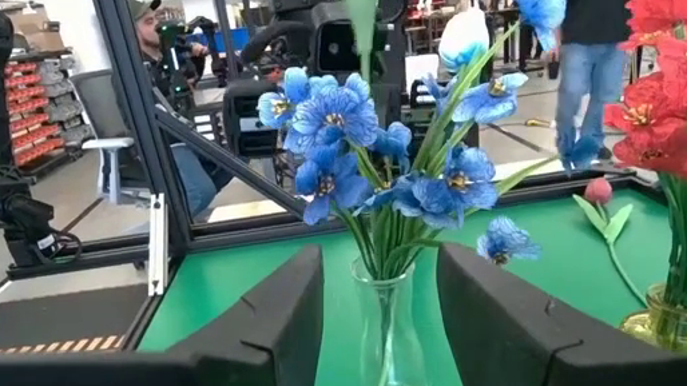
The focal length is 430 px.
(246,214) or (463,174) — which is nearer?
(463,174)

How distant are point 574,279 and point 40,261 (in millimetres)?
763

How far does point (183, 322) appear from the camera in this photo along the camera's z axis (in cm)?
51.8

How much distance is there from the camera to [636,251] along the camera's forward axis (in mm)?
530

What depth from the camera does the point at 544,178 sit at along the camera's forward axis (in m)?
0.732

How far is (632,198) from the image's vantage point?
65.7 centimetres

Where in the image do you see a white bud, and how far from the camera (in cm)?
(463, 35), 30.0 cm

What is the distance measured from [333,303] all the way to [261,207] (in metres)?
0.325

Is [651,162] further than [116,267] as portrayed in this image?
No

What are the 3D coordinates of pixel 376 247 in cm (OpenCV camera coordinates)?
(2.1, 3.5, 28.0)

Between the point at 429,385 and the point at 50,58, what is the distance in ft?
16.673

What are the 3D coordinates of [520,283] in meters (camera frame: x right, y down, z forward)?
(0.032, 0.017, 0.079)

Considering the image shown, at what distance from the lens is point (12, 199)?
61.9 centimetres

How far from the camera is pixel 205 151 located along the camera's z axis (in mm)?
627

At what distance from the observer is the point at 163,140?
619 mm

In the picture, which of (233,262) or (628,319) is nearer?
(628,319)

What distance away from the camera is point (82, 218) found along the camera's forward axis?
3.090 m

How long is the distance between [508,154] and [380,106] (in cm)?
304.8
